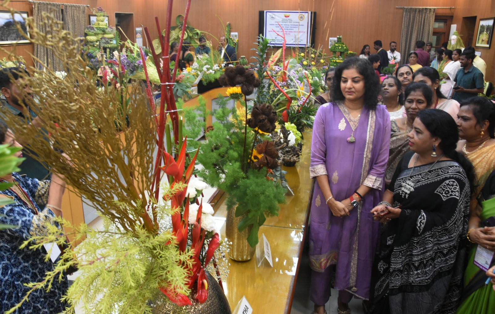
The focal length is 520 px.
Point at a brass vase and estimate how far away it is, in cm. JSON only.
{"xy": [238, 238], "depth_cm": 281.4}
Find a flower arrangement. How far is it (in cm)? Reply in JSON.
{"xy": [242, 154], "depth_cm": 265.4}
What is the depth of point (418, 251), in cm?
325.9
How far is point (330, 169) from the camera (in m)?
3.368
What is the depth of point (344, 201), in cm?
334.1
